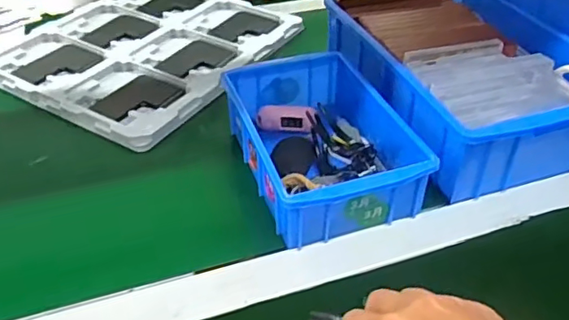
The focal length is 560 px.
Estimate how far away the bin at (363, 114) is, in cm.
52.9
